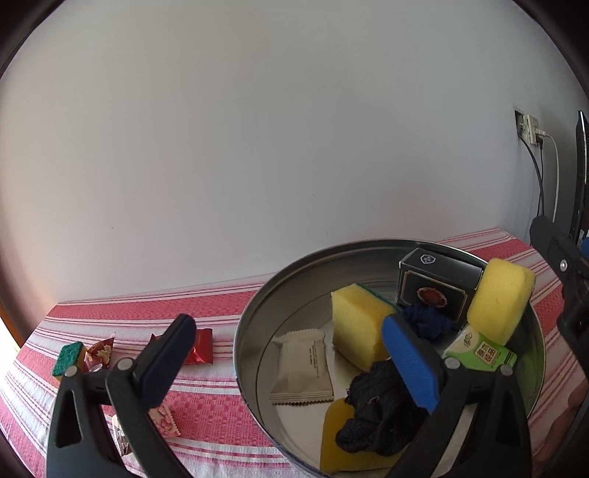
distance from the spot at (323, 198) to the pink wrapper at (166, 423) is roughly 34.0 centimeters
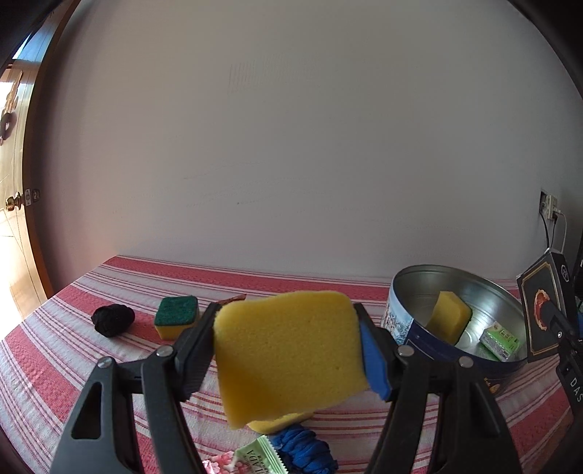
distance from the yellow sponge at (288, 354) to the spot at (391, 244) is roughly 38.2 centimeters
